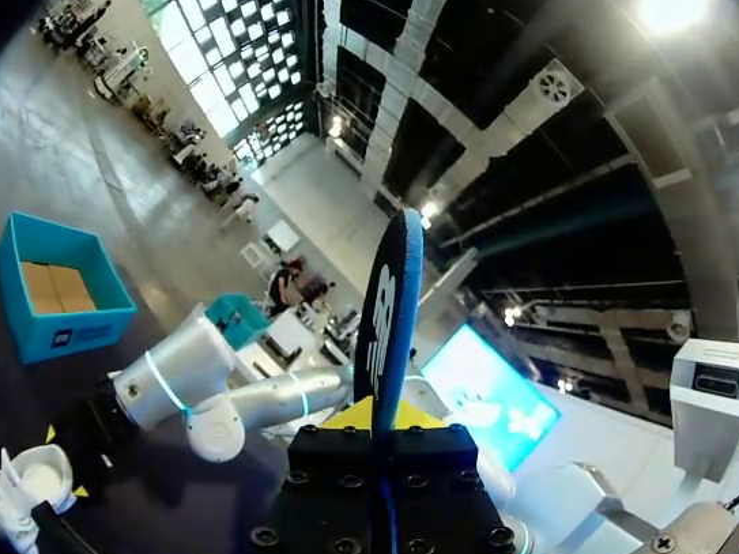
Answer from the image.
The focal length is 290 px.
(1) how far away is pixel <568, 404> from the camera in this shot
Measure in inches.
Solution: Roughly 93.1 inches
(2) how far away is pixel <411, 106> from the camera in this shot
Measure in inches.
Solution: Roughly 218.8 inches
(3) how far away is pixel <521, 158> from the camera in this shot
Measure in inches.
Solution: Roughly 176.1 inches
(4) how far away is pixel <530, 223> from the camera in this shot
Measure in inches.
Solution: Roughly 210.6 inches
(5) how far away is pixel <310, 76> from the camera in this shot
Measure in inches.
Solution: Roughly 281.1 inches
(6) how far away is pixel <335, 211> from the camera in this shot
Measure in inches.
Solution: Roughly 318.5 inches
